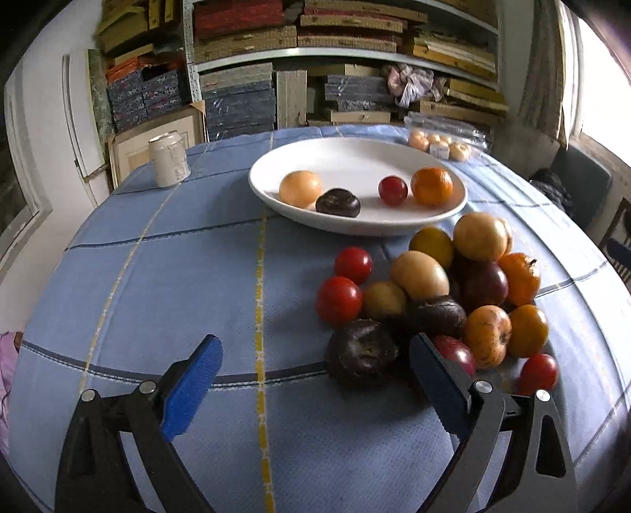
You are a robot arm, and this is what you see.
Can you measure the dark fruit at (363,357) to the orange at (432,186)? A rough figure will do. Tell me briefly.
My estimate is 19 centimetres.
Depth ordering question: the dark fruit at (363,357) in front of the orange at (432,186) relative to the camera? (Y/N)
Y
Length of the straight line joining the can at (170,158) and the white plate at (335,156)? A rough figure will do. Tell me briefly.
Close to 27 centimetres.
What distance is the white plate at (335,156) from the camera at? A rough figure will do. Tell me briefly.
Estimated at 34 centimetres.
